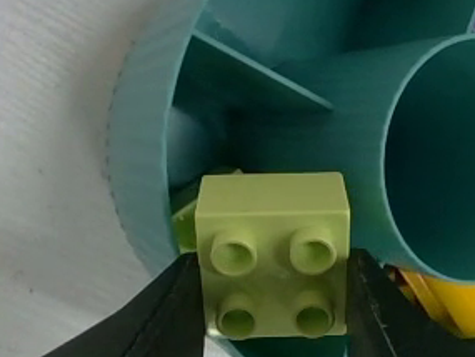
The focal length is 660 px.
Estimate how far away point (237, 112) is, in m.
0.221
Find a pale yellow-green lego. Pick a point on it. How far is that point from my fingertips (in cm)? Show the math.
Where the fingertips would meet: pixel (276, 265), depth ~ 14.9 cm
Pale yellow-green lego: pixel (272, 232), depth ~ 13.6 cm
Ahead = object depth - fingertip depth = 13.6 - 14.9 = -1.3 cm
Right of the fingertips ~ 0.0 cm
Down from the fingertips ~ -0.8 cm
Straight-line distance = sqrt(ahead**2 + right**2 + down**2) = sqrt((-1.3)**2 + 0.0**2 + (-0.8)**2) = 1.5 cm
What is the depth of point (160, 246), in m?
0.164
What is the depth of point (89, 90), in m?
0.232
